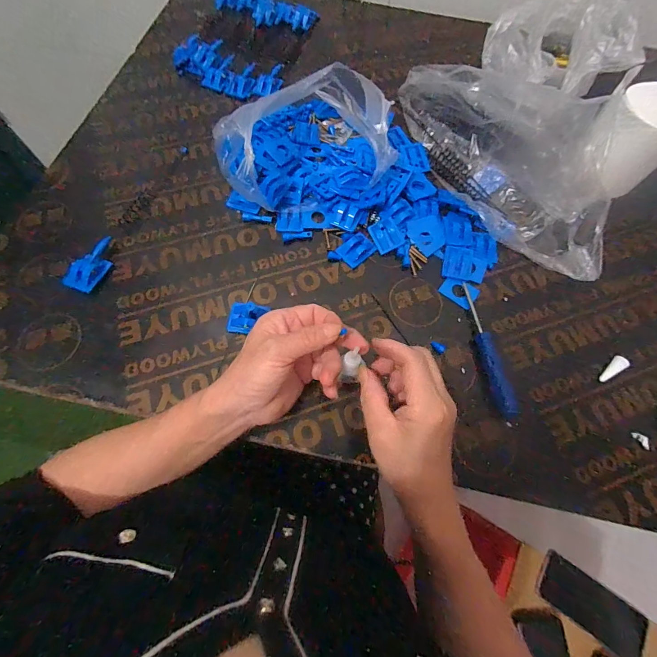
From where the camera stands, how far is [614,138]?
0.424 meters

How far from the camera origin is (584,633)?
0.590 metres

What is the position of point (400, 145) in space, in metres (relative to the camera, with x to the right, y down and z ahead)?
(0.102, -0.263, 0.490)

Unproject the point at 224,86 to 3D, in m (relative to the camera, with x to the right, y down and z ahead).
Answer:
(-0.163, -0.379, 0.528)

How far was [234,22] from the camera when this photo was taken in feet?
1.915

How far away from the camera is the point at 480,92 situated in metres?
0.413

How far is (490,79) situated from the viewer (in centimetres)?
42.1

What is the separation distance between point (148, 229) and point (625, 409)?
589mm

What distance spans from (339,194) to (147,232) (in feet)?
0.818

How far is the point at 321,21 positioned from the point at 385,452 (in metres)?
0.736

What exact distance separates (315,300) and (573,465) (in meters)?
0.316

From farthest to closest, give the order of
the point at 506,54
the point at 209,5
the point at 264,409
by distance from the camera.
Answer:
1. the point at 209,5
2. the point at 506,54
3. the point at 264,409

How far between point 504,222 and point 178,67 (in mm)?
554

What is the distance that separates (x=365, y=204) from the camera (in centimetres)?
45.3

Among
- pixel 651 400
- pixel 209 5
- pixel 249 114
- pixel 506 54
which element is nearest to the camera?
pixel 249 114

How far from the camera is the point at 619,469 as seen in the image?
36.9 centimetres

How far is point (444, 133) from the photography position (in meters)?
0.504

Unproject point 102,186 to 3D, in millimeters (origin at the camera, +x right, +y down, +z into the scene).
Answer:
(-298, -188, 456)

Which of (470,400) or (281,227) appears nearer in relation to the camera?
(470,400)

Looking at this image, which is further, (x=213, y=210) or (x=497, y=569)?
(x=497, y=569)

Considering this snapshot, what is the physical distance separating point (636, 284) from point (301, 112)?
0.512m

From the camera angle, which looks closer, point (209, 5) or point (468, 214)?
point (468, 214)

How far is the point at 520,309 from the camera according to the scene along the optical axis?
430mm
